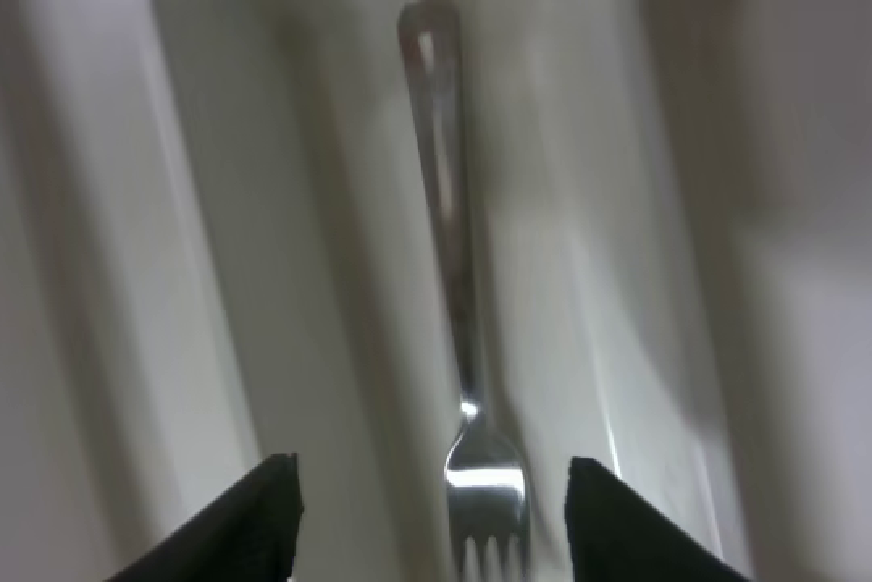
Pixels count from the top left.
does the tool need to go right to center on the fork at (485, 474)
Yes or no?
Yes.

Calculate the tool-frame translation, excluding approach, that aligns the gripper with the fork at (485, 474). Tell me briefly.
The gripper should go 17 millimetres right and 44 millimetres down.

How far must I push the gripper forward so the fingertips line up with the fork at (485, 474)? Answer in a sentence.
The fingertips would draw even with the fork at (485, 474) after a forward move of 48 millimetres.

